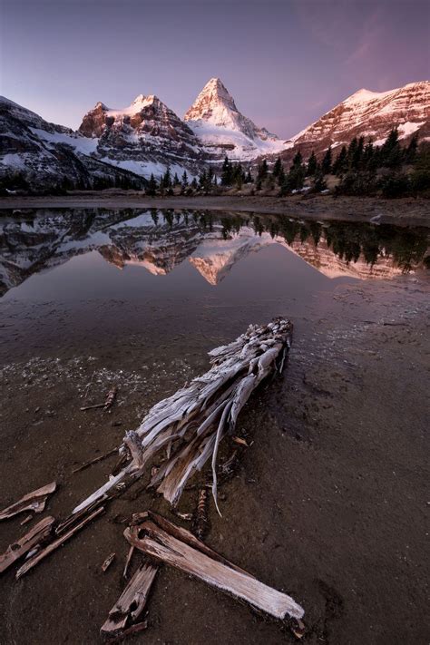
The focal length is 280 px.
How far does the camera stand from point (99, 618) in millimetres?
2994

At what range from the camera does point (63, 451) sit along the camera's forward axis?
4879 millimetres

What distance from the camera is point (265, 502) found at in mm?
4121

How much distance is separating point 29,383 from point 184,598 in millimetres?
5538

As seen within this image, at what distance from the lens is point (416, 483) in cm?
439

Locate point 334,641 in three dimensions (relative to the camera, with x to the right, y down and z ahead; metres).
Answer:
(1.20, 3.21, 2.82)

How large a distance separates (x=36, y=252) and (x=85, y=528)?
2040 cm

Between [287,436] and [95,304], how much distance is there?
908cm

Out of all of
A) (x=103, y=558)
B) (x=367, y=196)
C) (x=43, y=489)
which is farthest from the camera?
(x=367, y=196)

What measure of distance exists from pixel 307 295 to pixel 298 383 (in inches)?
258

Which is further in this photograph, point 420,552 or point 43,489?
point 43,489

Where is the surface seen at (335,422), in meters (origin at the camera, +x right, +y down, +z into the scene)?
(2.40, 1.99, 5.61)

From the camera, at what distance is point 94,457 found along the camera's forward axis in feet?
15.5

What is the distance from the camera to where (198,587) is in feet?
10.4

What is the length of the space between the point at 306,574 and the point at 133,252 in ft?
63.6

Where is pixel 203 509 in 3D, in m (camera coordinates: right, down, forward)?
(-0.16, 2.63, 3.96)

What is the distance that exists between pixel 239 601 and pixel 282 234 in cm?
2816

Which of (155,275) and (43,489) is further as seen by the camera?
(155,275)

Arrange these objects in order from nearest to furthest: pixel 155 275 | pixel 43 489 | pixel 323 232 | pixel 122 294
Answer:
pixel 43 489 < pixel 122 294 < pixel 155 275 < pixel 323 232

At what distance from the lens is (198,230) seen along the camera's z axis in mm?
29578

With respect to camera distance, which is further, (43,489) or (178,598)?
(43,489)

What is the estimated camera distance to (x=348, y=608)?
10.0 ft

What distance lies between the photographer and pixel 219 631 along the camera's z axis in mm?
2887
